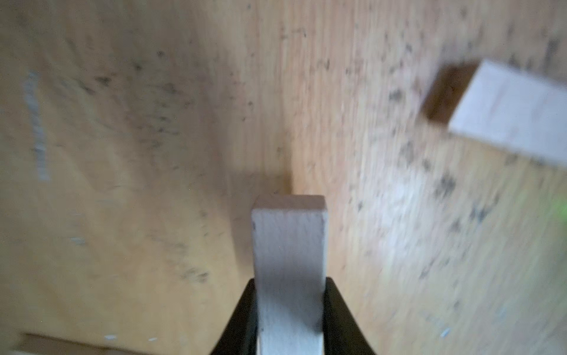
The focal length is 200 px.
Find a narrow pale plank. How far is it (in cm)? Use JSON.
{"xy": [288, 218], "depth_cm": 6.8}
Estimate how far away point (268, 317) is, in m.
0.083
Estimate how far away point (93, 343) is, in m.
0.196
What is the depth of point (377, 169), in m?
0.106
